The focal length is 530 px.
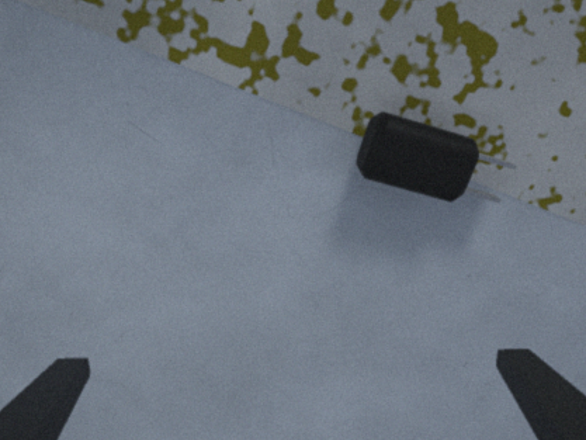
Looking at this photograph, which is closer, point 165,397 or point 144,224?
point 144,224

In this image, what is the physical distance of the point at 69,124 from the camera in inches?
7.20

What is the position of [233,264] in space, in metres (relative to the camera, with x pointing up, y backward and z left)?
(-0.017, -0.204, 0.023)

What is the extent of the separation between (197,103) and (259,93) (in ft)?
0.07

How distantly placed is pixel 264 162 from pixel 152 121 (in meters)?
0.04

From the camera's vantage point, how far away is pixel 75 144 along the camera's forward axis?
185 mm

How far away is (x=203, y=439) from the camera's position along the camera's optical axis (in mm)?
231

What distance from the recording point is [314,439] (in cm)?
23.4

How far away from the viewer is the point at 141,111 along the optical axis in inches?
7.21

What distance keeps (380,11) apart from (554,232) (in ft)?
0.35

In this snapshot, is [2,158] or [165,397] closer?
[2,158]

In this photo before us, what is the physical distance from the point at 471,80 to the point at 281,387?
142 mm

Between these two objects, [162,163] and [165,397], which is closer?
[162,163]

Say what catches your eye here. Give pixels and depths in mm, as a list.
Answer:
- plug [420, 158]: 176 mm

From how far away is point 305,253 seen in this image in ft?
0.67

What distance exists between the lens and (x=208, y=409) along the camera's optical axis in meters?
0.23

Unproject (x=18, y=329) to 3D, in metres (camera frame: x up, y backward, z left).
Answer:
(-0.043, -0.207, 0.108)

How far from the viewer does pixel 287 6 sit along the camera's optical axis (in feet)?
0.57
